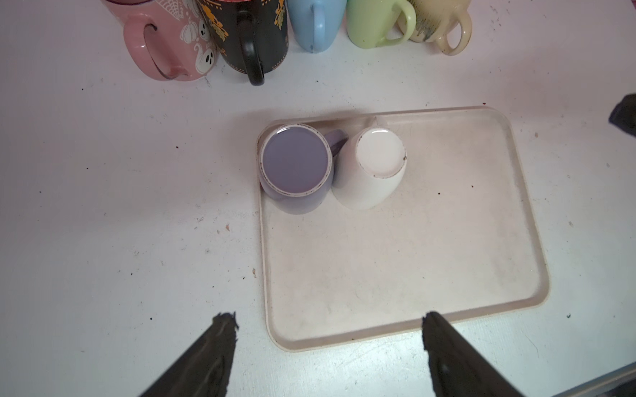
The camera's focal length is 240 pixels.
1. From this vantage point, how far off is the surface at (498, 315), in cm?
The camera is 30.1 cm from the surface at (498, 315).
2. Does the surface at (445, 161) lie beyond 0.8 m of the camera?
No.
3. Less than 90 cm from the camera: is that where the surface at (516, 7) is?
Yes.
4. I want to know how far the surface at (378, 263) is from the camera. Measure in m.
Its depth is about 0.318 m.
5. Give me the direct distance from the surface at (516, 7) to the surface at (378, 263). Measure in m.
About 0.498 m apart.
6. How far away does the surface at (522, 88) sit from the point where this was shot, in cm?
About 37.8 cm from the camera.
